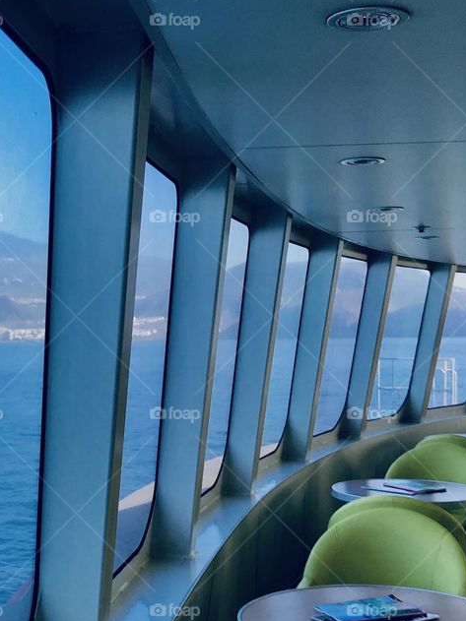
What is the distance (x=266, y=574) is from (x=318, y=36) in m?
4.73

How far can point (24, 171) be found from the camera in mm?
3004

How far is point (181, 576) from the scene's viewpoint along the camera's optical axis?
181 inches

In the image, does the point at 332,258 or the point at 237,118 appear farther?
the point at 332,258

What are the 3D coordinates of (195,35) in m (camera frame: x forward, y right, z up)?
(2.86, -0.12, 0.83)

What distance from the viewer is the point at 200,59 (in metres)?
3.12

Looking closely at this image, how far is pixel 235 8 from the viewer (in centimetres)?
263

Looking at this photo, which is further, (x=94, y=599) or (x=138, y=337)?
(x=138, y=337)

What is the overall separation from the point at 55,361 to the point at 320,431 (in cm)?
688

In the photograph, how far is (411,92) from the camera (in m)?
3.53

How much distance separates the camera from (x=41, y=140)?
3044 mm

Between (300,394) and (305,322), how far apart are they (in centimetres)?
66

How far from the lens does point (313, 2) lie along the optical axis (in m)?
2.59

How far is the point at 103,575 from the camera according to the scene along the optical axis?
10.2 feet

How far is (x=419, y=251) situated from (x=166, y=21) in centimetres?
704

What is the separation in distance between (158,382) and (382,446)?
5.87 m

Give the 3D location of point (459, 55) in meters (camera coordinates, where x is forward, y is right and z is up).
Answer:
(3.09, 0.71, 0.81)

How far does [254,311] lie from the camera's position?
6766 millimetres

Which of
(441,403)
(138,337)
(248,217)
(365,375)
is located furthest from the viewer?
(441,403)

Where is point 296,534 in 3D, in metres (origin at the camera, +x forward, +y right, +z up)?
(7.68, 0.51, -1.85)

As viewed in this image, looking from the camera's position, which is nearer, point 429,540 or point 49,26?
point 49,26

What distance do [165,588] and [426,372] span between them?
24.2 ft

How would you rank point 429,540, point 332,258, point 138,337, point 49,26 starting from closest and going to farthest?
1. point 49,26
2. point 138,337
3. point 429,540
4. point 332,258
